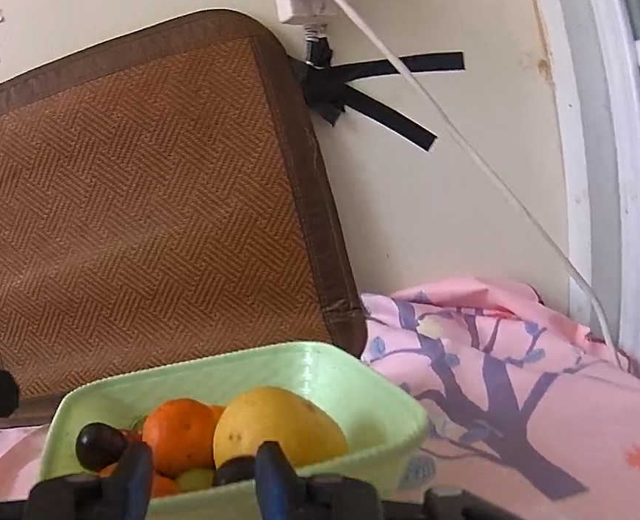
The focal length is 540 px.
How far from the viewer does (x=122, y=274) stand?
47.5 centimetres

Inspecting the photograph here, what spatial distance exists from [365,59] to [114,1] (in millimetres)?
244

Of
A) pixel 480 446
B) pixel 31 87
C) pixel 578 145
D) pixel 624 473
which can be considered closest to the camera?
pixel 624 473

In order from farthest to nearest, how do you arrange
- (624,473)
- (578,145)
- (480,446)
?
1. (578,145)
2. (480,446)
3. (624,473)

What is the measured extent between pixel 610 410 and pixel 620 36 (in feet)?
1.032

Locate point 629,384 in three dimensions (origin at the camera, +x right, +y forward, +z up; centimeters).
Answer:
(22.3, 33.6, -7.7)

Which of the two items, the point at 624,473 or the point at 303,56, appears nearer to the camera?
the point at 624,473

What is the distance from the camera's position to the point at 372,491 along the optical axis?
0.092 metres

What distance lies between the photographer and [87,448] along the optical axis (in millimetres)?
245

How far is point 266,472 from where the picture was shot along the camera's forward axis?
0.353ft

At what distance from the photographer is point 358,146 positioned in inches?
20.14

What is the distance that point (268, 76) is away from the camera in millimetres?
471

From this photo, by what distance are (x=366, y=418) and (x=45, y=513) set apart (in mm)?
225

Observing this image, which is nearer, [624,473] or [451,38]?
[624,473]

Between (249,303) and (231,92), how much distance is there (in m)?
0.191

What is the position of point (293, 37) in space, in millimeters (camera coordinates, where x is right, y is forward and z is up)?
(-17, 483, 207)

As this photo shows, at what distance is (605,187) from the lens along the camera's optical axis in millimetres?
500

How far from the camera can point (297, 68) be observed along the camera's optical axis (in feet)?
1.585

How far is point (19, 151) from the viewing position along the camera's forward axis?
0.450 m

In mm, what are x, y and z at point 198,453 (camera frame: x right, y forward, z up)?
(-57, 247, -93)

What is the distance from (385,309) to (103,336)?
10.38 inches

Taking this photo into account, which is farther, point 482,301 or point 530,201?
point 530,201

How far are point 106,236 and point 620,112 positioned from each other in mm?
493
